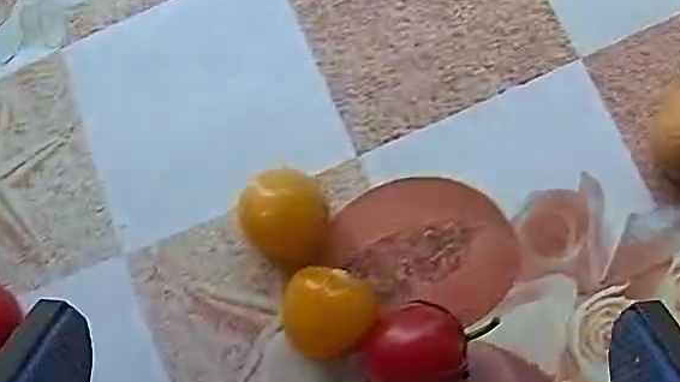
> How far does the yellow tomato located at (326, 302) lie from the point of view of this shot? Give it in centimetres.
16.2 centimetres
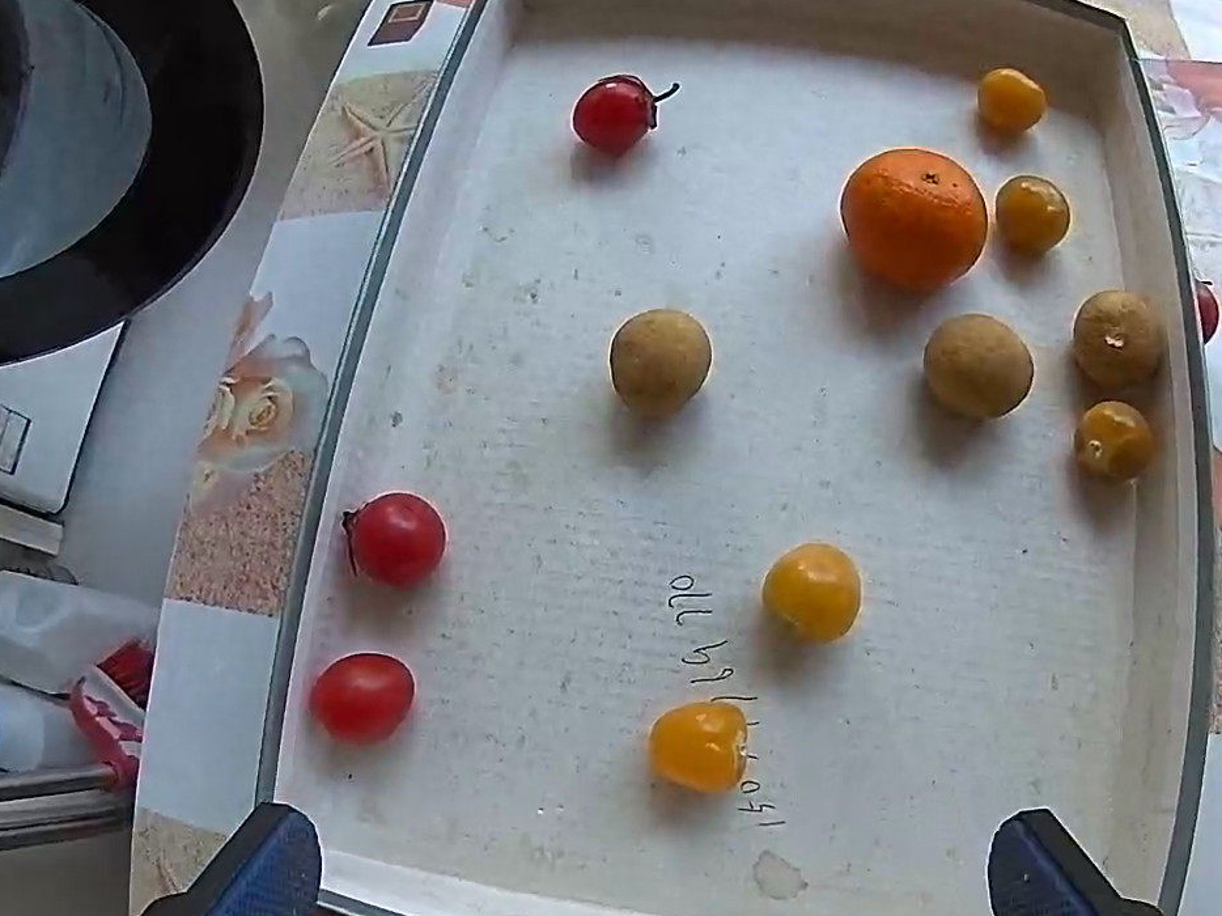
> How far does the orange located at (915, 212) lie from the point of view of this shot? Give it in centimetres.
17.6 centimetres
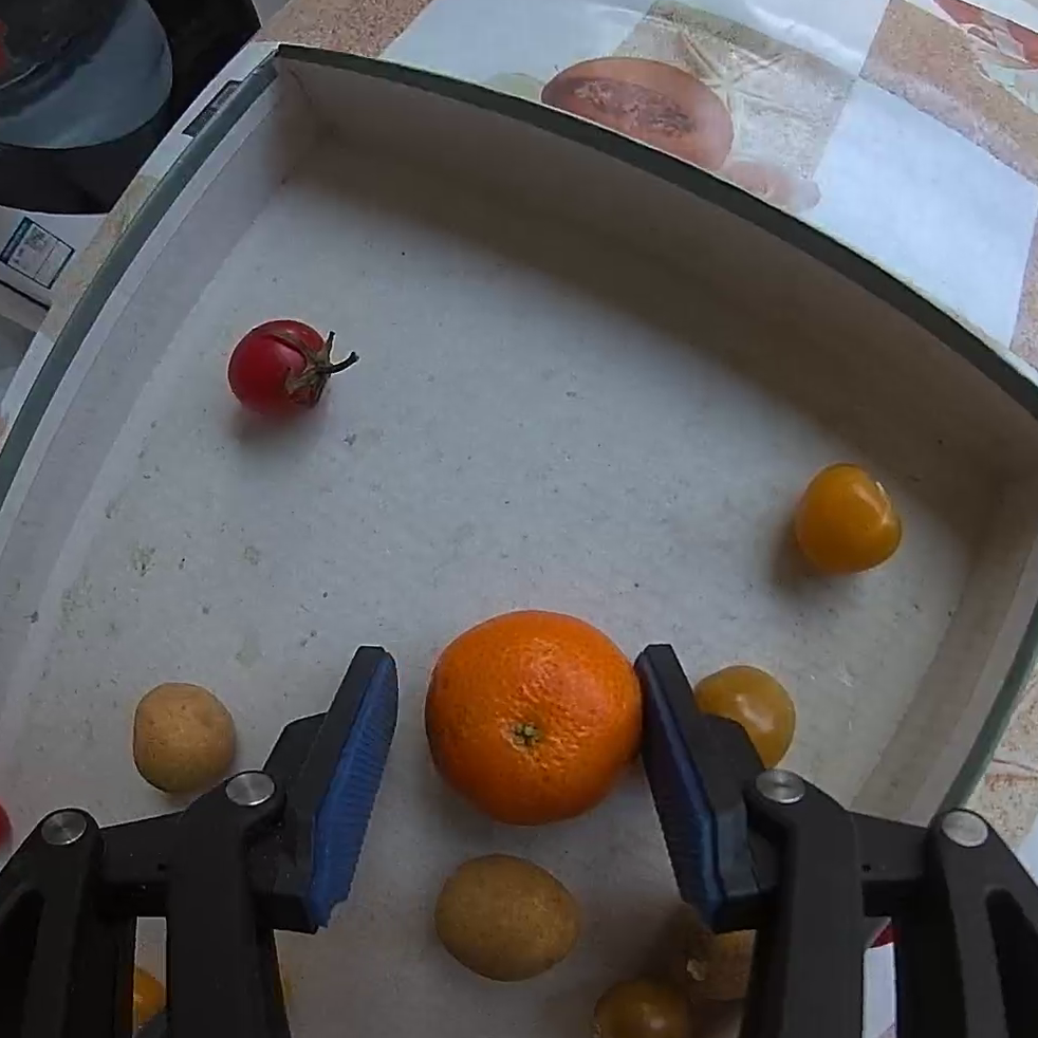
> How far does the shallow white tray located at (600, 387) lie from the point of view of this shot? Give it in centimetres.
13.7 centimetres
